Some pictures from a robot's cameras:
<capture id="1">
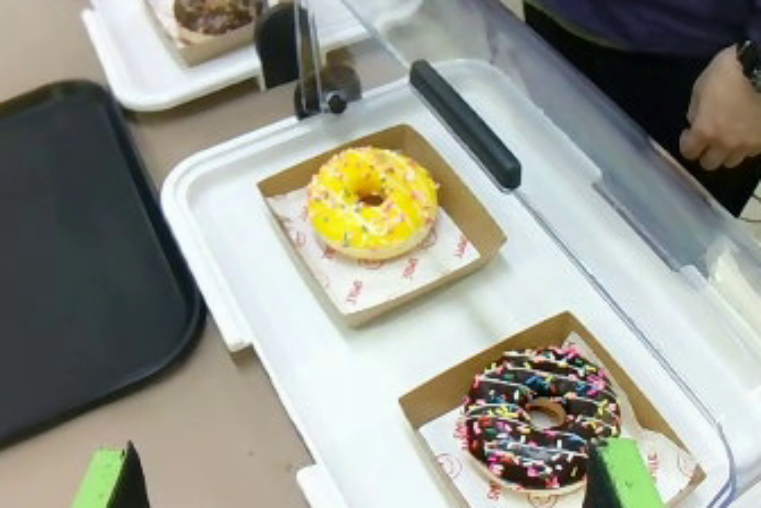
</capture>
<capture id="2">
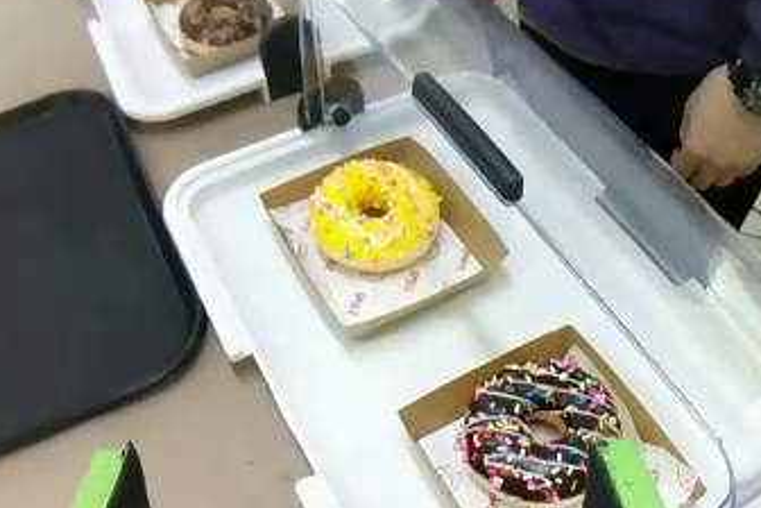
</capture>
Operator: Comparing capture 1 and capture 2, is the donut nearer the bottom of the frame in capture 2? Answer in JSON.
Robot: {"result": "no"}
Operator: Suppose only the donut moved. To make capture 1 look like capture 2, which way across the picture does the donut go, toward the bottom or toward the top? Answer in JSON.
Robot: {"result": "toward the top"}
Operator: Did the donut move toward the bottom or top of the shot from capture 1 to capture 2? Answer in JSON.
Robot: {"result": "top"}
